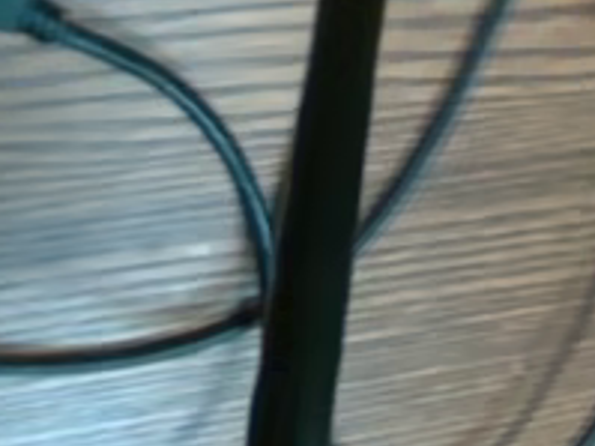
The camera is separated from pixel (264, 169) by 21 cm.
In this image, the depth of pixel (548, 85) is roughly 23 cm.
As the crow flies, pixel (548, 85) to pixel (363, 411) is 9 cm.
From the viewpoint of this photo, pixel (372, 384) is 25 cm away.
The Euclidean distance from pixel (237, 405) to pixel (372, 339) measures 4 cm.
